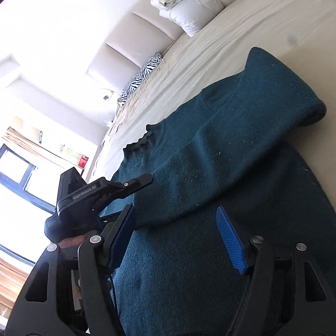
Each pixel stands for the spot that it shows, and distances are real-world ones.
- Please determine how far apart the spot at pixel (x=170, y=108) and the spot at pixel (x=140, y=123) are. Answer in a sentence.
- The Euclidean distance from the spot at pixel (x=170, y=108) to the spot at pixel (x=140, y=123) measures 0.189 metres.
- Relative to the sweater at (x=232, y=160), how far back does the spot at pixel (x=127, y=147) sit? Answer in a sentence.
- The spot at pixel (x=127, y=147) is farther from the camera than the sweater at (x=232, y=160) by 0.282 metres.
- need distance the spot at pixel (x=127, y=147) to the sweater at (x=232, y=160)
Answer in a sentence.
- The distance from the spot at pixel (x=127, y=147) to the sweater at (x=232, y=160) is 0.336 metres.
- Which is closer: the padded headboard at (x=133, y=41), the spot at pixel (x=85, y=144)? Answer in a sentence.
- Of the padded headboard at (x=133, y=41) and the spot at pixel (x=85, y=144), the camera is closer to the padded headboard at (x=133, y=41).
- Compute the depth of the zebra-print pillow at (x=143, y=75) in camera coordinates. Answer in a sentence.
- The photo places the zebra-print pillow at (x=143, y=75) at a depth of 1.238 metres.
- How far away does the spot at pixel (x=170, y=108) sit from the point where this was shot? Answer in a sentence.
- From where the picture was taken, the spot at pixel (x=170, y=108) is about 0.369 metres away.
